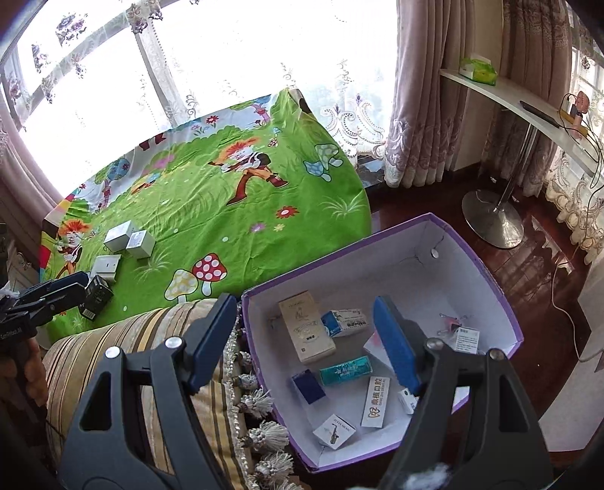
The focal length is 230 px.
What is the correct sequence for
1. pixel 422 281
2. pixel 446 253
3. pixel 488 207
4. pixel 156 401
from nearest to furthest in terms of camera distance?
1. pixel 156 401
2. pixel 446 253
3. pixel 422 281
4. pixel 488 207

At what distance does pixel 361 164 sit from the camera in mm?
1179

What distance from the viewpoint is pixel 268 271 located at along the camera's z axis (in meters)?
0.309

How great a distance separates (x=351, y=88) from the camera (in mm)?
785

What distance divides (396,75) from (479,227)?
836mm

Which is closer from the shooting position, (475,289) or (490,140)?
(475,289)

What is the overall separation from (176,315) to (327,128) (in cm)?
92.2

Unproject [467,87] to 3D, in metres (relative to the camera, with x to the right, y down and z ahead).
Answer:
(0.743, -0.676, 0.711)

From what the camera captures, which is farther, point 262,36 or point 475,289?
point 262,36

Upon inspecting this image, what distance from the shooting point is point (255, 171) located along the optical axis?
467 millimetres

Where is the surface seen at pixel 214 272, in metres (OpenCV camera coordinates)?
(-0.133, 0.056, 0.321)

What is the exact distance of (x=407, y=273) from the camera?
0.381 meters

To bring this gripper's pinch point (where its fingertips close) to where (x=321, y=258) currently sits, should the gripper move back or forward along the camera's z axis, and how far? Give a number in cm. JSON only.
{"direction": "forward", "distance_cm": 16.9}

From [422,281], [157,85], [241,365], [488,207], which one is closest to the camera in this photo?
[241,365]

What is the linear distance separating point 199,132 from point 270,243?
52.7 centimetres

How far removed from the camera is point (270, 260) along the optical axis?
1.046 ft

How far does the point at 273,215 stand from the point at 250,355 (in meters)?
0.220

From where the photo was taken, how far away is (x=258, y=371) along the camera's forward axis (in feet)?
0.713

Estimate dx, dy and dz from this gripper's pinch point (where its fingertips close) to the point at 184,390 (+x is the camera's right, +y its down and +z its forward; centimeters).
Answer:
(-3.8, 1.2, -7.7)

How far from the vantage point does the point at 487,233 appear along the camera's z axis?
924 mm

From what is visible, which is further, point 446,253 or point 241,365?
point 446,253

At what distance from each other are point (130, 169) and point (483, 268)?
0.959 meters

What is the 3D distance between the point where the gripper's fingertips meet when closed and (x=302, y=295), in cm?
21.3

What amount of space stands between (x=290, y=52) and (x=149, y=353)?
0.875m

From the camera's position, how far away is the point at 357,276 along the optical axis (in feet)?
1.200

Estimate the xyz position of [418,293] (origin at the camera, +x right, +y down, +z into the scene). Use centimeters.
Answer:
(19.2, 10.1, 35.5)

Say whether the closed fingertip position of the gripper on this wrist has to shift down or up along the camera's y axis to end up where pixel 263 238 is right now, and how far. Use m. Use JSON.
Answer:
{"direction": "up", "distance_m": 0.030}
